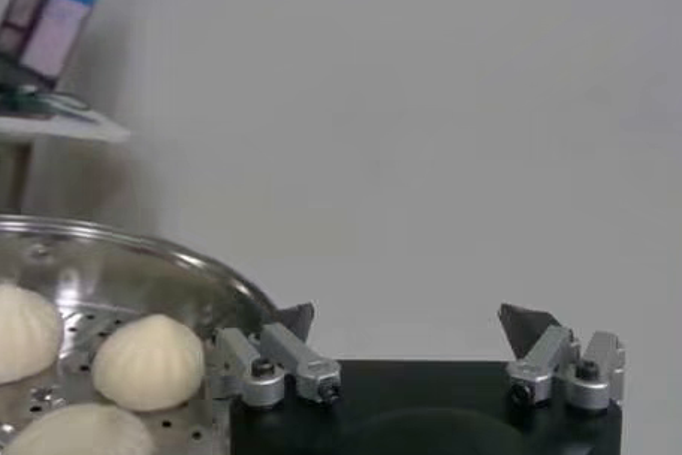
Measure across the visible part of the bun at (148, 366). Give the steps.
True size ≈ 6.6 cm
Edges: (148, 316), (148, 410)
Size in pixels = 410 − 316 = 94 px
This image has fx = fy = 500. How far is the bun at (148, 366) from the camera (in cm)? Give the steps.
Depth = focal length × true size / size in pixels = 500 × 6.6 / 94 = 35.1 cm
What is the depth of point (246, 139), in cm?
77.6
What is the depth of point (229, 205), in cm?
79.4
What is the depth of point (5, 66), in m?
1.032
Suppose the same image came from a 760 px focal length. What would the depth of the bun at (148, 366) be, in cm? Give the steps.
Depth = focal length × true size / size in pixels = 760 × 6.6 / 94 = 53.4 cm
